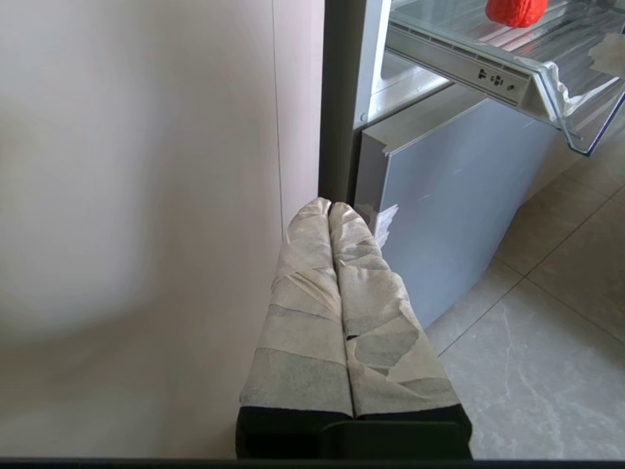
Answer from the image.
For the spot at pixel [521, 449] versus the spot at pixel [532, 79], the deeper object is the spot at pixel [521, 449].
In camera coordinates, the spot at pixel [257, 96] has a depth of forty-four centimetres.
The distance between the lens and the drawer at [459, 62] is forty-eight centimetres.
